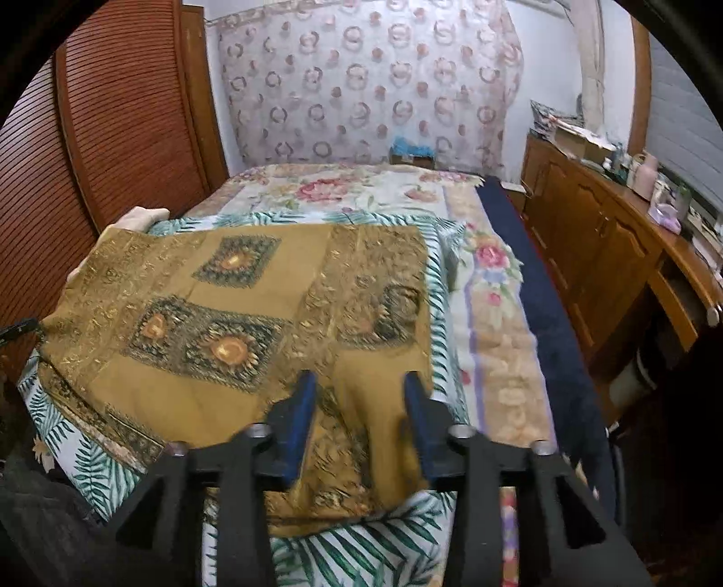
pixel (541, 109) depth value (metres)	1.370
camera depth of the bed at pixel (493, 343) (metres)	0.582
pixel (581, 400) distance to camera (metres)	0.474
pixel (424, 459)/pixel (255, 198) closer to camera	pixel (424, 459)
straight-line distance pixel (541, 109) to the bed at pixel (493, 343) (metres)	1.933
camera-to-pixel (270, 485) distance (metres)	0.061
